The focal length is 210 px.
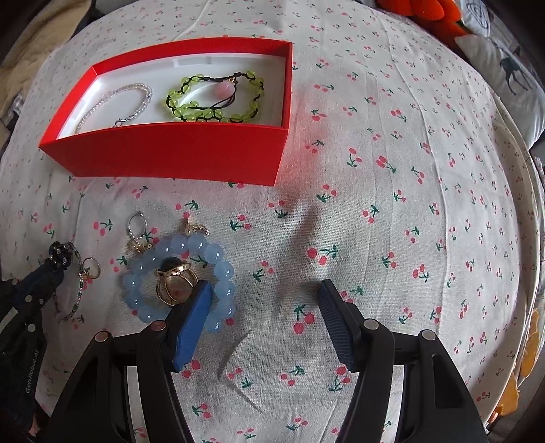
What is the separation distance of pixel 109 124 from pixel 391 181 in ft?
0.686

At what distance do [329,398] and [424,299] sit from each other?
3.78 inches

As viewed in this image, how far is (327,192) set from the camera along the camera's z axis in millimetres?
129

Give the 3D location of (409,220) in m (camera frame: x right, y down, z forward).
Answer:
(0.105, -0.007, 0.128)

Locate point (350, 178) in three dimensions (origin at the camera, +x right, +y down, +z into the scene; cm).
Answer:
(5.7, -3.6, 13.3)

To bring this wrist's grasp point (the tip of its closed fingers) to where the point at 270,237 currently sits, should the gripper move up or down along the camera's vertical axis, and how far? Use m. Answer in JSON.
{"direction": "up", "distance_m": 0.032}

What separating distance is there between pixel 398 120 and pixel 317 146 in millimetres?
103

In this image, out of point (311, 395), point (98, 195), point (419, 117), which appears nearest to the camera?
point (311, 395)

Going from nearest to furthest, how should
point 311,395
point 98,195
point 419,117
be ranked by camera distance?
1. point 311,395
2. point 98,195
3. point 419,117

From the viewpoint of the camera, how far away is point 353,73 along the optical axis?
160 millimetres

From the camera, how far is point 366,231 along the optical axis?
124mm

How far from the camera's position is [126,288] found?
111 mm

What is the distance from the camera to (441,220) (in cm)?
13.0

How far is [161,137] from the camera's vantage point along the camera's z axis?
86mm

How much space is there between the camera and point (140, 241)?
0.120m

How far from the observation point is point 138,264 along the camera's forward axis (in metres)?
0.116

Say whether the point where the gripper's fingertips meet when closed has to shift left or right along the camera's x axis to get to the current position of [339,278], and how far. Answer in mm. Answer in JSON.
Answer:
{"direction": "right", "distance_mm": 42}

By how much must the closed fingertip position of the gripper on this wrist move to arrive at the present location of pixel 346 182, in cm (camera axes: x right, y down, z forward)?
(5.3, -6.9, 0.3)

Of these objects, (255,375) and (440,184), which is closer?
(255,375)

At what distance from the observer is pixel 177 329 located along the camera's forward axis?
0.071 m

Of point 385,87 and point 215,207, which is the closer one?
point 215,207

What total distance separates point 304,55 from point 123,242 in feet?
0.782

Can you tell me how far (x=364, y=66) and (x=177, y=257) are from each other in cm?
27.5

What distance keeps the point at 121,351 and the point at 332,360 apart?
0.361ft

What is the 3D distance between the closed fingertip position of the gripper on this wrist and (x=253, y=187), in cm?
6.5

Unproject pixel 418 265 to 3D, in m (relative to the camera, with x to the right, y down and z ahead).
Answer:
(0.109, 0.026, 0.120)
